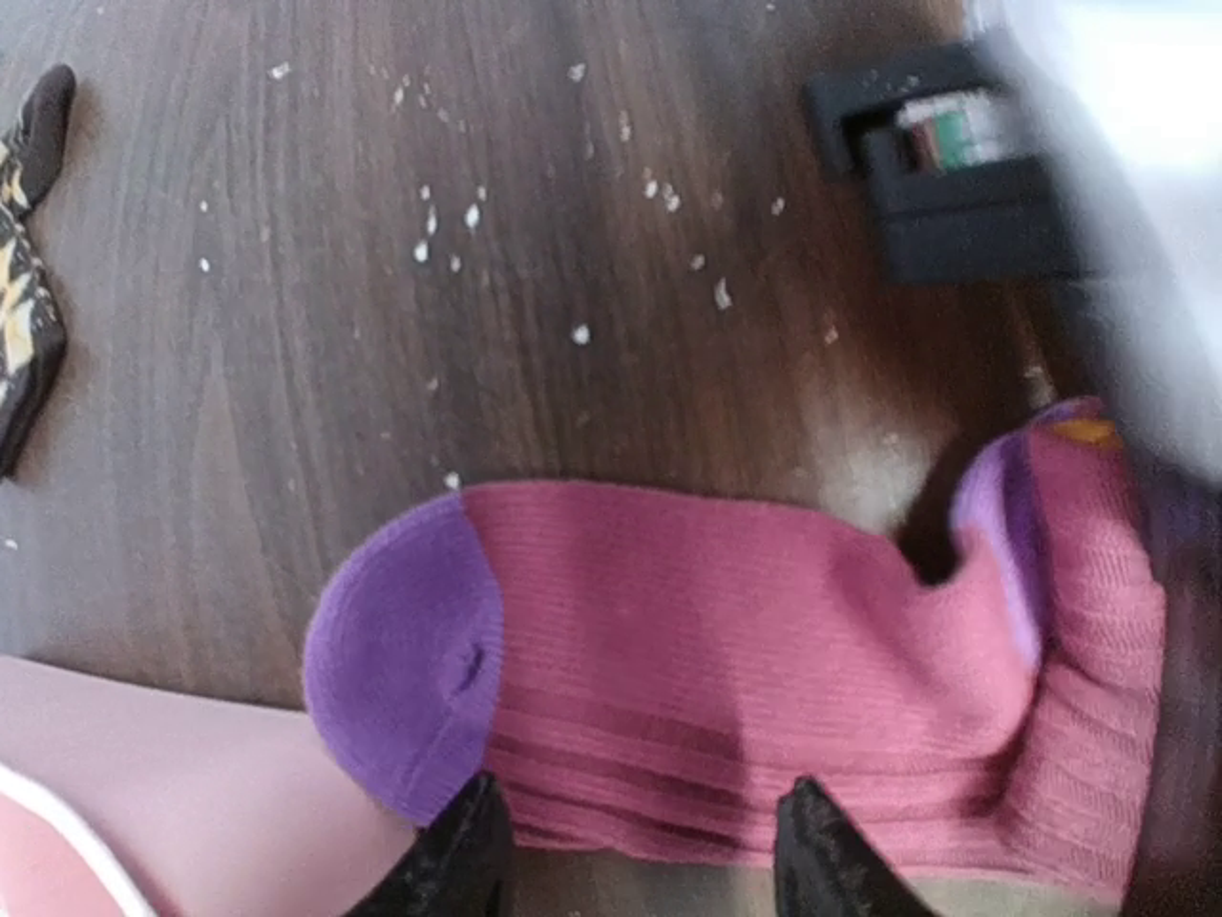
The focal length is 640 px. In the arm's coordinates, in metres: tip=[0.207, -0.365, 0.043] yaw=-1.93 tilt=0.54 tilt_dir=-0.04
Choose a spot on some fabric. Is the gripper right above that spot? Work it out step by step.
Fabric: pixel (711, 650)
Where the gripper would land: (661, 752)
Error right in the image ≈ 0.010 m
Error up in the image ≈ 0.022 m
Image right, in the arm's axes = (cos(yaw), sin(yaw)) = (cos(-1.93), sin(-1.93)) = (-0.352, -0.936)
Image up, in the arm's axes = (-sin(yaw), cos(yaw)) = (0.936, -0.352)
Move = error right · image right + error up · image up = 0.010 · (-0.352, -0.936) + 0.022 · (0.936, -0.352) = (0.017, -0.017) m
New position = tip + move = (0.207, -0.365) + (0.017, -0.017) = (0.224, -0.382) m
Distance to move = √(0.017² + (-0.017)²) = 0.024 m
Lined up (within 0.02 m)? 0.024 ≥ 0.02, so no
